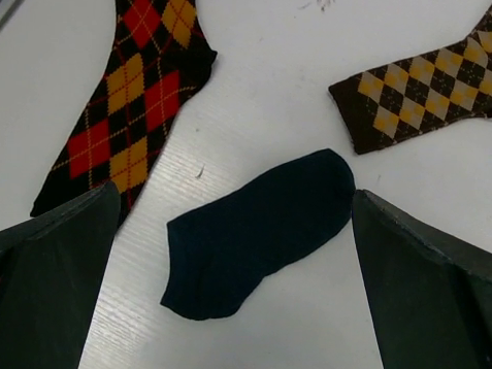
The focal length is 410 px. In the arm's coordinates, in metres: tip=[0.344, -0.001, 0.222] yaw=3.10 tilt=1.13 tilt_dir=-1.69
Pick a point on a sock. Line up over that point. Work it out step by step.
Sock: at (237, 239)
Going straight down, the gripper lands at: (206, 225)
Offset right in the picture ~ 0.027 m
Offset up in the picture ~ -0.012 m
Picture right, in the arm's axes = (cos(yaw), sin(yaw)) = (cos(3.10), sin(3.10)) = (-0.999, 0.042)
Picture up, in the arm's axes = (-sin(yaw), cos(yaw)) = (-0.042, -0.999)
Move = offset right * picture right + offset up * picture up = 0.027 * (-0.999, 0.042) + (-0.012) * (-0.042, -0.999) = (-0.026, 0.013) m
New position = tip + move = (0.344, -0.001) + (-0.026, 0.013) = (0.318, 0.012) m
Length of the move = sqrt((-0.026)**2 + 0.013**2) = 0.029 m
Lined up before the move (within 0.02 m)? 0.029 >= 0.02, so no
